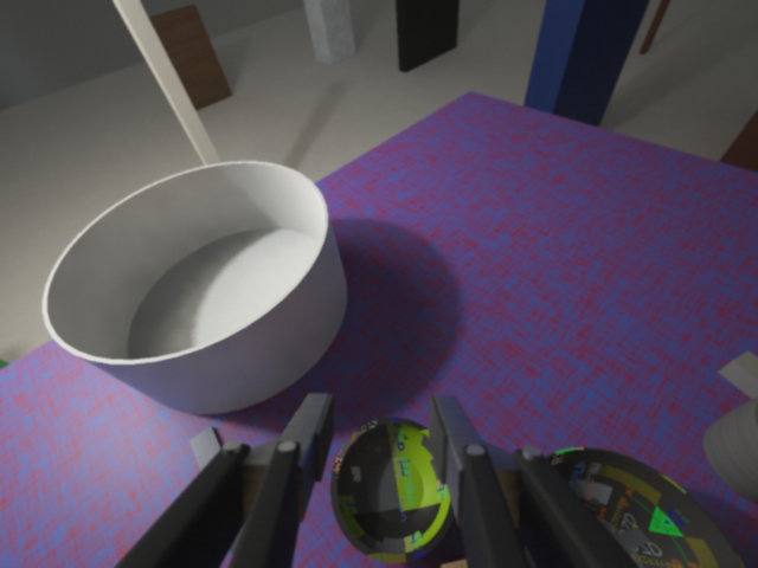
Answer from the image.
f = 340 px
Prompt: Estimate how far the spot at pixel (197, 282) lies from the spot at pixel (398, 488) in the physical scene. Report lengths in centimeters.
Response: about 33.2 centimetres

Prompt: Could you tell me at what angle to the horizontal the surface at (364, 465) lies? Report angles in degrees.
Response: about 38°

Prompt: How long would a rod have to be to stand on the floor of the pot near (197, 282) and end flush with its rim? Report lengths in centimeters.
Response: about 10.2 centimetres

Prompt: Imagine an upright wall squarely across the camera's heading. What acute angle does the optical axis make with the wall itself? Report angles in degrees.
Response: about 39°

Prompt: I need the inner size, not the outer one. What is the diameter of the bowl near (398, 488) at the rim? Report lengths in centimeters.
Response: about 8.3 centimetres

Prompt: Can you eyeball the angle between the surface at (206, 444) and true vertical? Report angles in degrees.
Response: about 90°

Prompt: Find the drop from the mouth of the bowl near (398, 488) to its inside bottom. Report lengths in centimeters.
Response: about 2.7 centimetres

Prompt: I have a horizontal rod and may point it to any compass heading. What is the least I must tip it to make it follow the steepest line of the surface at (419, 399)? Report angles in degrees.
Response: about 0°

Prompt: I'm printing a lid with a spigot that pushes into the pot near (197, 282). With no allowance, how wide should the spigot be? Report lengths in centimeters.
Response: about 25.1 centimetres

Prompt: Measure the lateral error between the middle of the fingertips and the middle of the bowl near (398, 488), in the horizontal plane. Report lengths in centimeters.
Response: about 0.6 centimetres

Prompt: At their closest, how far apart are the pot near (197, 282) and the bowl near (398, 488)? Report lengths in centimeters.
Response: about 8.8 centimetres

